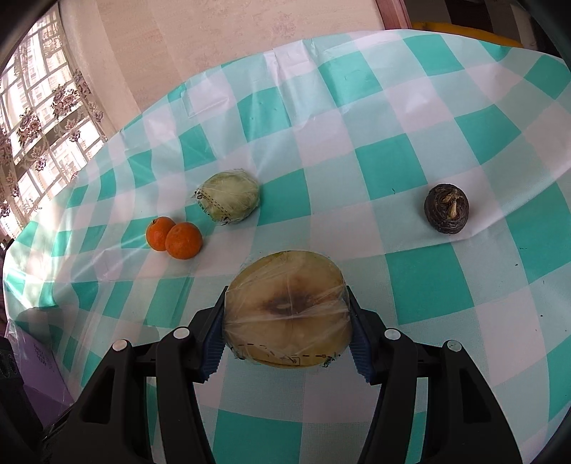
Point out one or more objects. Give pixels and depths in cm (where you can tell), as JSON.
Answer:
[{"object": "purple box", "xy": [39, 371]}, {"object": "dark round fruit", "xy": [446, 208], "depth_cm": 13.0}]

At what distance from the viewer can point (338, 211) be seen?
19.4cm

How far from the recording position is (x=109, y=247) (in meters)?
0.255

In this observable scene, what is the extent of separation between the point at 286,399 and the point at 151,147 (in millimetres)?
359

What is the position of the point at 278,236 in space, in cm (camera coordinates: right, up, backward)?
(-0.9, 0.0, -20.2)

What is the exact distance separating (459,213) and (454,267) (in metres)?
0.040

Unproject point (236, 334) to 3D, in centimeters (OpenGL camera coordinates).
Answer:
(-2.2, -4.2, -8.6)

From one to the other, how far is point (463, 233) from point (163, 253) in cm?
32.2

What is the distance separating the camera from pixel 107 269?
25.6 cm

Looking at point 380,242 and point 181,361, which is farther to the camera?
point 380,242

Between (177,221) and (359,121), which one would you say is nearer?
(359,121)

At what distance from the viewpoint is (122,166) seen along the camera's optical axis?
0.955ft

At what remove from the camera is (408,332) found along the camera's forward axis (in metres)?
0.109

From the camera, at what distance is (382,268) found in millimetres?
144

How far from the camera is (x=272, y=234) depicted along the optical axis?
20.6 centimetres

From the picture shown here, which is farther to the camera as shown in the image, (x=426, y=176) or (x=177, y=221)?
(x=177, y=221)

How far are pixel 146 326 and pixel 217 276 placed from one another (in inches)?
3.82

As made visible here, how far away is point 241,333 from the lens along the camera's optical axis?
0.281ft
